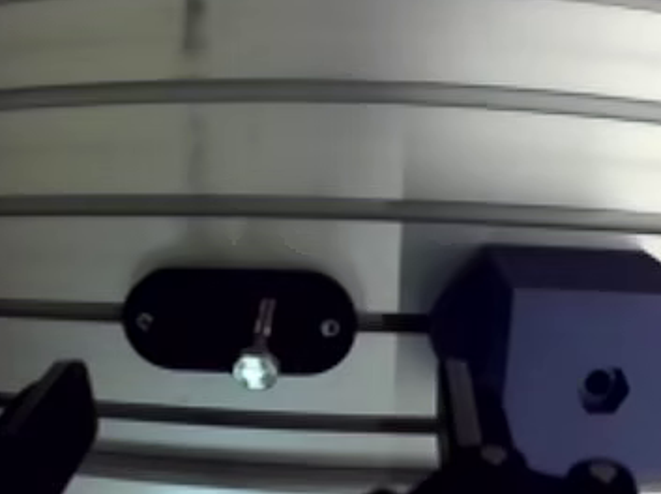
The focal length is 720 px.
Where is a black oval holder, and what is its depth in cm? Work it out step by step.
Position in the image: (190, 311)
Opposite edges: (122, 317), (356, 324)
Size in pixels = √((356 − 122)² + (324 − 317)²) = 234 px
Real size ≈ 10.3 cm
Depth = focal length × real size ÷ size in pixels = 720 × 10.3 ÷ 234 = 31.7 cm
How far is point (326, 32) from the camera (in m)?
0.280
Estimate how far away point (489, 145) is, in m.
0.295
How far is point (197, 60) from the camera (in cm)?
28.2
